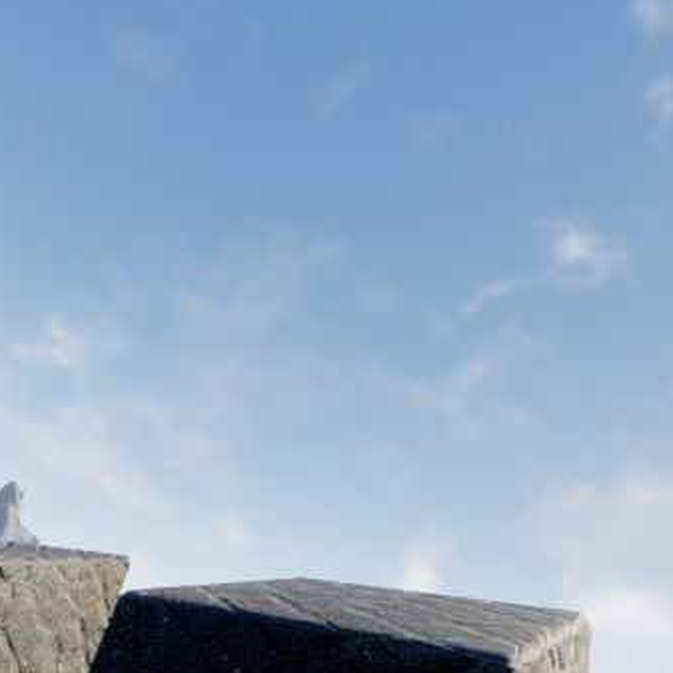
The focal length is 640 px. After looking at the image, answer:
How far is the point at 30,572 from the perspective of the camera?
303 cm

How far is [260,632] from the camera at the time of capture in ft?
5.76

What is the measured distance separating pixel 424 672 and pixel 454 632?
0.28 m

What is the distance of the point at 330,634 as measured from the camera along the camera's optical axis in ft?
5.51

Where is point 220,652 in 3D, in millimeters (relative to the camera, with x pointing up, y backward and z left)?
(-974, -1757, 348)

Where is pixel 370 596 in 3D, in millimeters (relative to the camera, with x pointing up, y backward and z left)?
(-1118, -2548, -135)

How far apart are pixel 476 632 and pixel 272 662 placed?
1.97 feet

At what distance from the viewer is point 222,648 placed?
176cm

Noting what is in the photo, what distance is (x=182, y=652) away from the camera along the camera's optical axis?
1802mm

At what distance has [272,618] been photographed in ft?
5.90

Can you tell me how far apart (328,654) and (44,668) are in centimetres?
226

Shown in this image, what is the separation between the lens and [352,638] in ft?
5.41

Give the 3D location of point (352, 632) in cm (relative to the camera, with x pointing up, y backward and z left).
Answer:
(-85, -168, -4)

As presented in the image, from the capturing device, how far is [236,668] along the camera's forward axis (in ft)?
5.59

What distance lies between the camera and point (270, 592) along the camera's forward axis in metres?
2.39
